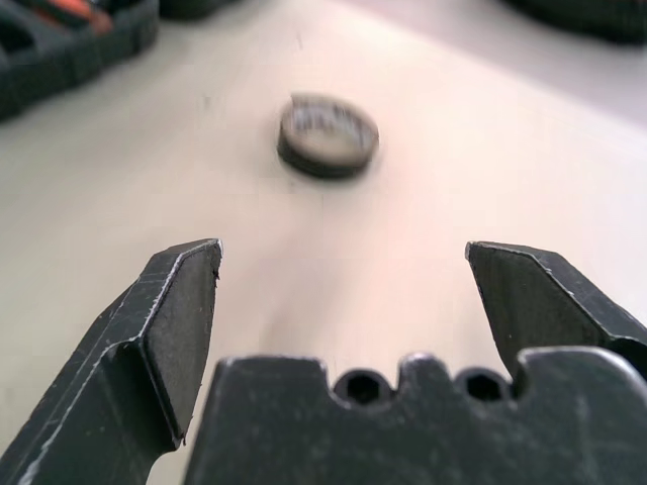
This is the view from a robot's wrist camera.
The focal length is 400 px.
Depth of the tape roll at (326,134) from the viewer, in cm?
That's 20.6 cm.
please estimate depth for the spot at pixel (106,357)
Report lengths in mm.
56 mm from the camera.
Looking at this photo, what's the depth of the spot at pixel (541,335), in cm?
Around 7.4 cm.
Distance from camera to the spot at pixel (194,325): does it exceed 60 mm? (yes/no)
yes
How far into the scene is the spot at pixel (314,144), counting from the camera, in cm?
Roughly 19.9 cm.
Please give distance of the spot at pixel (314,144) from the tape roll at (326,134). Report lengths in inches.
About 0.4 in apart.
